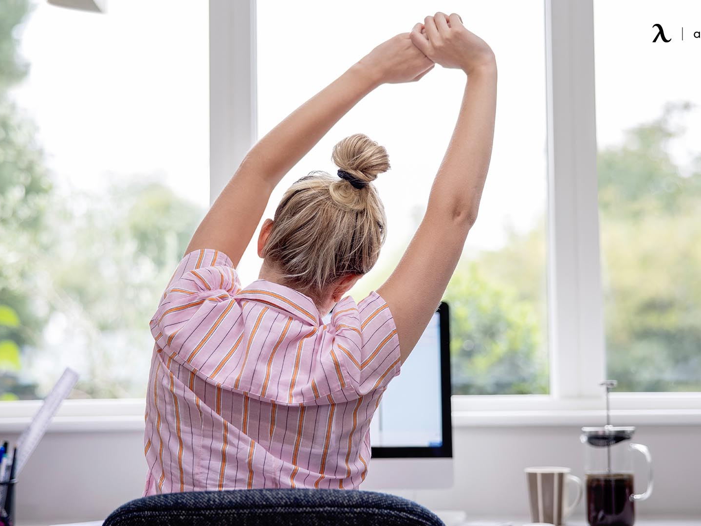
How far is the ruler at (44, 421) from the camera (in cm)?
166.9
